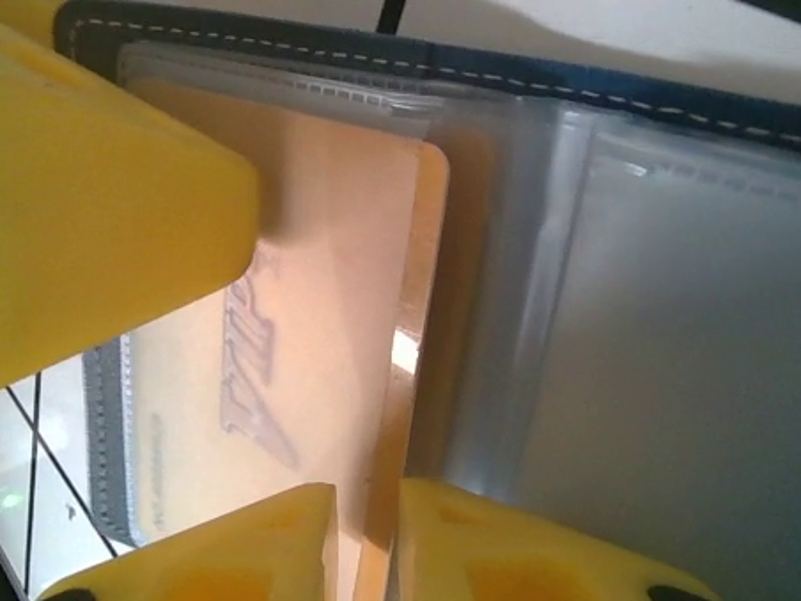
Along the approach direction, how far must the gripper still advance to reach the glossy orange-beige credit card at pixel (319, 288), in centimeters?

1.8 cm

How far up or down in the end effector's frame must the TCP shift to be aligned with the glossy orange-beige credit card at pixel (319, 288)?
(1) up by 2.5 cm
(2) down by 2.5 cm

(1)

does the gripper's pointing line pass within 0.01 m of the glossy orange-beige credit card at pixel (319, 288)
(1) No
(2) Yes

(1)

